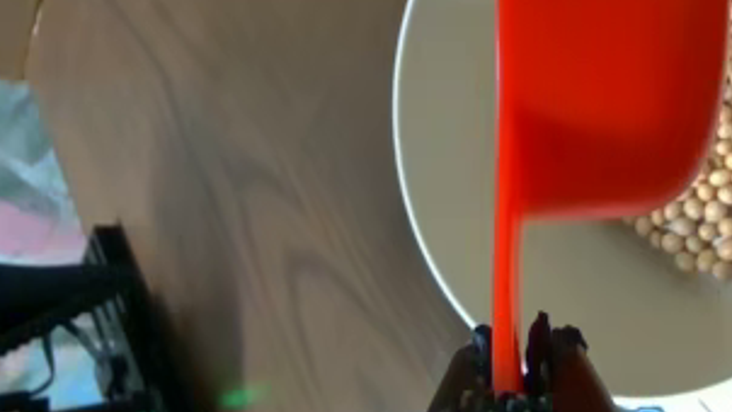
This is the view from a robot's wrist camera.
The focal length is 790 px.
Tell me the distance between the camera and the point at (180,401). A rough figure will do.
approximately 0.62 meters

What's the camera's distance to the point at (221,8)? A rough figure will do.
approximately 0.59 meters

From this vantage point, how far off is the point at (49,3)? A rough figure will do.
approximately 0.92 meters

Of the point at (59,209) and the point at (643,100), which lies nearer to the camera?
the point at (643,100)

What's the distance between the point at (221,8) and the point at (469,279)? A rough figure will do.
approximately 0.41 meters

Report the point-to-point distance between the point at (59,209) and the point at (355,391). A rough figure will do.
approximately 0.81 meters

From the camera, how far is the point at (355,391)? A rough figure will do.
approximately 0.46 meters

